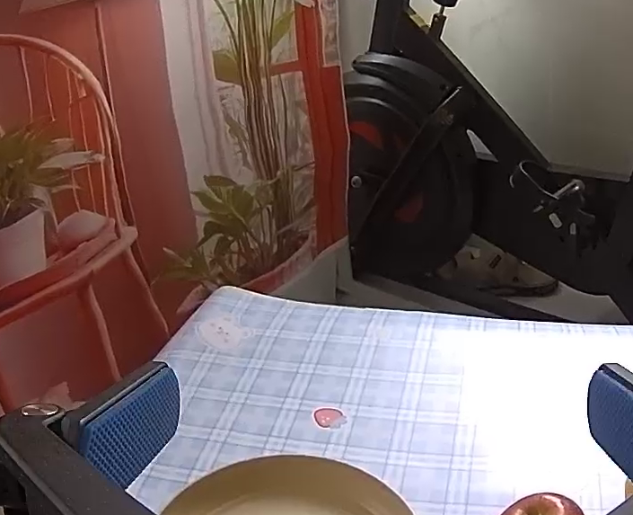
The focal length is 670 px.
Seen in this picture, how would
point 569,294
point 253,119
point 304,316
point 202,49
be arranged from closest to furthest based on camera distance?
1. point 304,316
2. point 202,49
3. point 253,119
4. point 569,294

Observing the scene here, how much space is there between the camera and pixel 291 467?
1.631 ft

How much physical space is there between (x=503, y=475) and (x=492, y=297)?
97.6cm

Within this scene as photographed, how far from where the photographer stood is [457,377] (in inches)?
23.42

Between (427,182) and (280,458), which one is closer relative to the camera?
(280,458)

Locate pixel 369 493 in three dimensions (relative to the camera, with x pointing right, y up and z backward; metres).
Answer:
(0.035, -0.168, -0.460)

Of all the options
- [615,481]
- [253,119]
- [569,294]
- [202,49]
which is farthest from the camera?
[569,294]

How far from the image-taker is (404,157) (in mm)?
1330

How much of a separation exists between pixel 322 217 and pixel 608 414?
1219mm

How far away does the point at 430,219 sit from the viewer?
140.6 cm

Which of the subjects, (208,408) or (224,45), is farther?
(224,45)

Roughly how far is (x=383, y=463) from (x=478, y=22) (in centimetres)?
120.8

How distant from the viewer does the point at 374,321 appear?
0.683 m

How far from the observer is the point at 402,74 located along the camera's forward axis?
1288mm

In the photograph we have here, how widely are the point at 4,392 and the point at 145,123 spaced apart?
0.451m

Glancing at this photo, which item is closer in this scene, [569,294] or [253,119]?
[253,119]

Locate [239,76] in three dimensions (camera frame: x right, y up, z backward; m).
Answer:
(-0.132, 0.297, -1.091)

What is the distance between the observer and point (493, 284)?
1.465 meters

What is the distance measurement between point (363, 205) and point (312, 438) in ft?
3.135

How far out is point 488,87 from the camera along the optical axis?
4.915 feet

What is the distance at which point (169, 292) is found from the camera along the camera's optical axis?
1.098 metres

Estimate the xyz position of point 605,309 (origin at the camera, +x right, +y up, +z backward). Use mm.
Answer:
(582, -112, -1281)

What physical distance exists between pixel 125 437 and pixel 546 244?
4.077 ft
